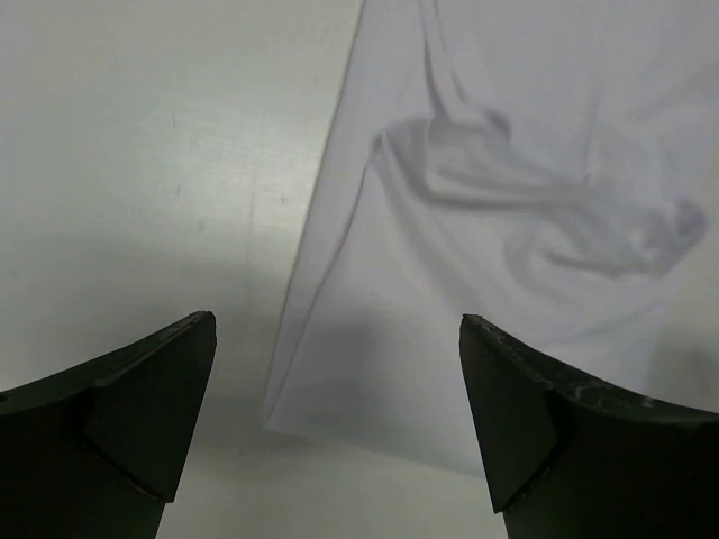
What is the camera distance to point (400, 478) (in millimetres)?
247

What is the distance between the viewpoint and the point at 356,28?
221mm

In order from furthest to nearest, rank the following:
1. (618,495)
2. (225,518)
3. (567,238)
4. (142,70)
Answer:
(567,238), (225,518), (142,70), (618,495)

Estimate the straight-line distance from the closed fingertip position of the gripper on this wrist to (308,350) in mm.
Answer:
85

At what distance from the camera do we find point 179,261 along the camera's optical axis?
0.212 m

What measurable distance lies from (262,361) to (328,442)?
58 mm

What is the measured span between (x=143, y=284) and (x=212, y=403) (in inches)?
2.67

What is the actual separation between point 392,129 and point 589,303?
159 millimetres

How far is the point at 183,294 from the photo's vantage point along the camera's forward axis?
21.3 cm

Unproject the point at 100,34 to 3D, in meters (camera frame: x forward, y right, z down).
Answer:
(0.196, -0.113, -0.108)

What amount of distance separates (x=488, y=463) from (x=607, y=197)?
0.686 ft

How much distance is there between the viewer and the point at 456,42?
0.234m

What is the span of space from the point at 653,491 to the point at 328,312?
7.11 inches

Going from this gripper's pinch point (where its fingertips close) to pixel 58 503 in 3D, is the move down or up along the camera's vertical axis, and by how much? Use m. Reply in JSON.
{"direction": "down", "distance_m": 0.022}

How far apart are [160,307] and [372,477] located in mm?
146

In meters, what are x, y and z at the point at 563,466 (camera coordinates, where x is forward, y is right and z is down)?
(0.076, 0.037, 0.033)

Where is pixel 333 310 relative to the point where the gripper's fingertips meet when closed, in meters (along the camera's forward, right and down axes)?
(0.081, -0.004, 0.002)

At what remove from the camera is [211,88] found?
0.684 ft

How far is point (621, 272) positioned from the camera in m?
0.270

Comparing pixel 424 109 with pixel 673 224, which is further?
pixel 673 224

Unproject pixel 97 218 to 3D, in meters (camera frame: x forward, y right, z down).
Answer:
(0.202, -0.117, -0.026)

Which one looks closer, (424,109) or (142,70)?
(142,70)

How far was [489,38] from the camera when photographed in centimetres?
23.8

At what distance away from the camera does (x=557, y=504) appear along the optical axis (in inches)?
3.08

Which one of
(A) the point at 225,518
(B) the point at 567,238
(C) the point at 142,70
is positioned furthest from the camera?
(B) the point at 567,238

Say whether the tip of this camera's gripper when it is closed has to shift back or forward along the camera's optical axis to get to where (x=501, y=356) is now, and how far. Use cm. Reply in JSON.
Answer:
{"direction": "back", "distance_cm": 4.3}
